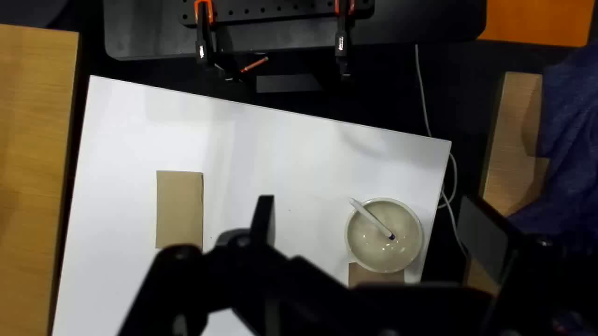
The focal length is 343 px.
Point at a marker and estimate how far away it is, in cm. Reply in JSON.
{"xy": [371, 218], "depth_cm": 62.0}
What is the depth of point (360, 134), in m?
0.645
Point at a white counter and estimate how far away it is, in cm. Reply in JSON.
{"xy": [280, 149], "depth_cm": 66.7}
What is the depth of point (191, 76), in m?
1.454
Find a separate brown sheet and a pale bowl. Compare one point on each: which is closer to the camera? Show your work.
Separate brown sheet: at (180, 210), depth ≈ 70.0 cm
Pale bowl: at (409, 233), depth ≈ 61.2 cm
Compare the depths: 61.2 < 70.0
Closer to the camera: pale bowl
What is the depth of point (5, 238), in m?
0.773
